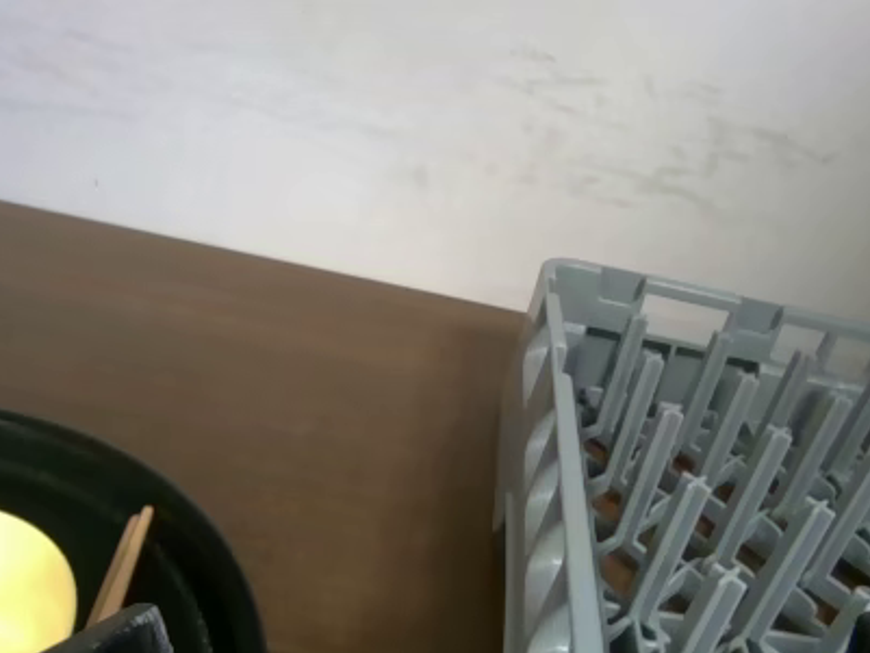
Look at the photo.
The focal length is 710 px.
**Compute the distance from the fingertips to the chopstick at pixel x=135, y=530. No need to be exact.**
0.26 meters

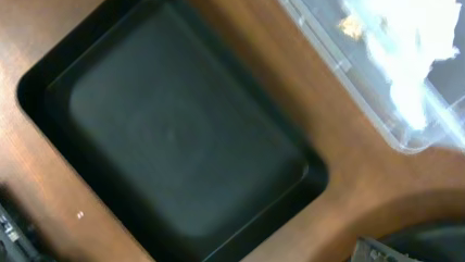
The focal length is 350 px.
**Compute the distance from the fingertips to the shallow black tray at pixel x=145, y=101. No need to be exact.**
0.29 meters

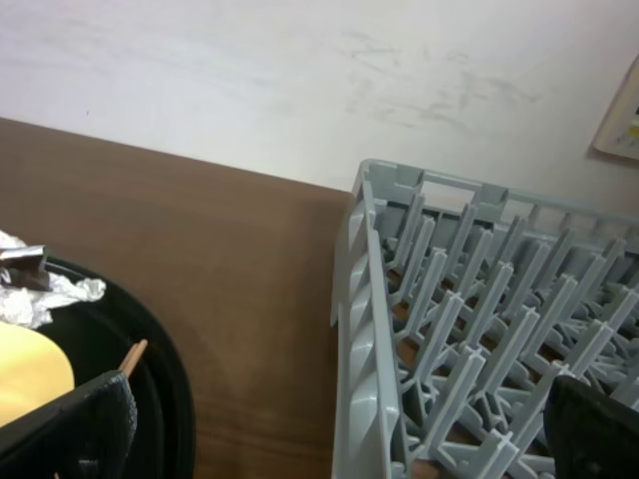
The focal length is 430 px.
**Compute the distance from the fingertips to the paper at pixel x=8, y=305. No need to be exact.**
0.30 meters

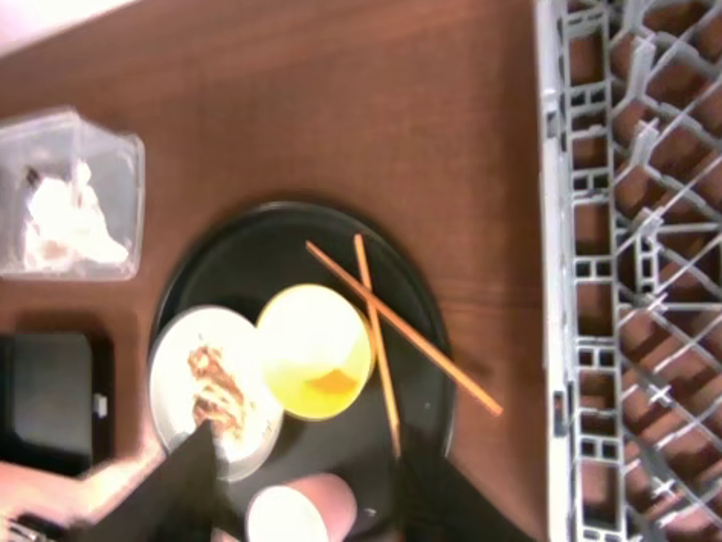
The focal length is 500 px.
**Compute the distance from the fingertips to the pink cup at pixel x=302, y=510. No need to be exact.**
0.36 meters

